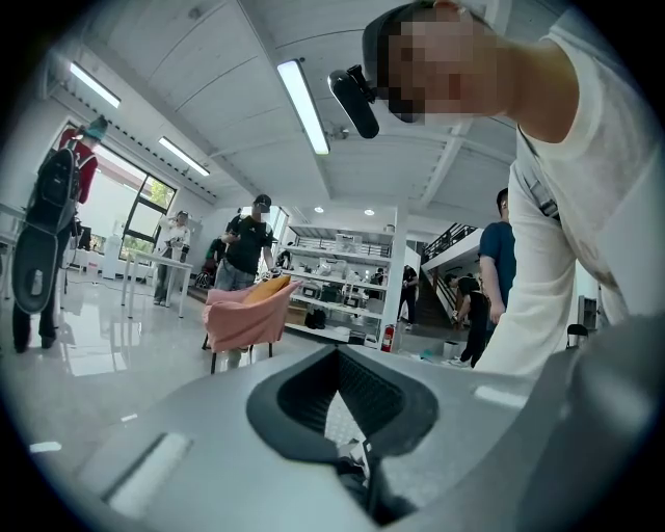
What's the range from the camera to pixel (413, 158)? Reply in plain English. That's 1.86 metres.
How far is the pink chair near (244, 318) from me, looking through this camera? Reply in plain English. Approximately 0.96 metres.
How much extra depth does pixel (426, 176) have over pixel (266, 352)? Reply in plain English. It's 0.48 metres farther away.
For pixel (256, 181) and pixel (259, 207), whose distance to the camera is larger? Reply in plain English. Pixel (256, 181) is further.
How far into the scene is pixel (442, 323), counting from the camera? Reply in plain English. Its depth is about 4.44 metres.
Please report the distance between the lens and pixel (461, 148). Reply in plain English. Approximately 1.41 metres.
